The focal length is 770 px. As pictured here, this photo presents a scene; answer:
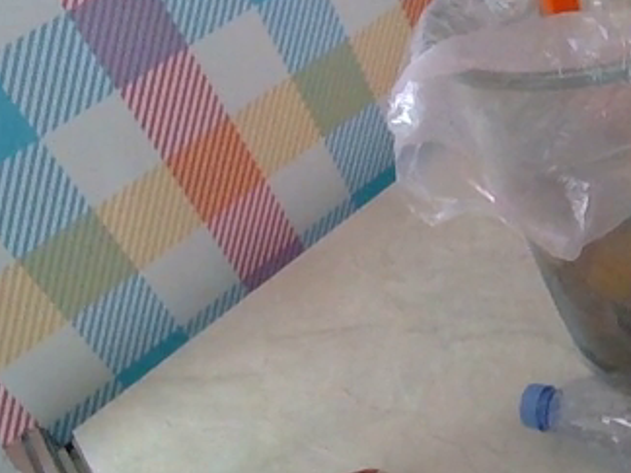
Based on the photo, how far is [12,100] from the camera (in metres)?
0.752

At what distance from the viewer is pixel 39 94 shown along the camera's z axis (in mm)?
762

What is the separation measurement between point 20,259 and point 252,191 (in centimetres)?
25.2

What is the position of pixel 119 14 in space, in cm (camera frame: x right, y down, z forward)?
(-18.9, -21.8, 77.7)

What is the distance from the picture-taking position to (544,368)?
23.06 inches

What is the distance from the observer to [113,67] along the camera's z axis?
78.8 cm

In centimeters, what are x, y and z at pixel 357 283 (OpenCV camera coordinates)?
(4.5, 4.8, 79.0)

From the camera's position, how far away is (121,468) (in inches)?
28.76

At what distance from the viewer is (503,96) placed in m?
0.374

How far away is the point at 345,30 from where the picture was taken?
905mm

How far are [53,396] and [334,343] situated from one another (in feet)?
1.064

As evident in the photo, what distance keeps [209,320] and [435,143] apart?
54.6 centimetres

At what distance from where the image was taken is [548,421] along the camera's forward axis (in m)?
0.504

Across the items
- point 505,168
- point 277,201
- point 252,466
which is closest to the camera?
point 505,168

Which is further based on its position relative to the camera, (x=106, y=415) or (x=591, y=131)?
(x=106, y=415)

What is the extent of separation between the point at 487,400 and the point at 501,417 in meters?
0.023

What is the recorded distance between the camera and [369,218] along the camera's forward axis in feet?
2.899

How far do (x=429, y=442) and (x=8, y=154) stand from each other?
1.568 ft

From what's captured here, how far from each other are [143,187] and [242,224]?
12.6 cm

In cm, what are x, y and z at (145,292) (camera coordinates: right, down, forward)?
(-18.4, 6.2, 87.1)

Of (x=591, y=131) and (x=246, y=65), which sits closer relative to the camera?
(x=591, y=131)

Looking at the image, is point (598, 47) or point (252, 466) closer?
point (598, 47)

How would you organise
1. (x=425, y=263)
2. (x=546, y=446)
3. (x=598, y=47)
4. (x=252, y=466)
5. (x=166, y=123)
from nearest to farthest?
(x=598, y=47)
(x=546, y=446)
(x=252, y=466)
(x=425, y=263)
(x=166, y=123)
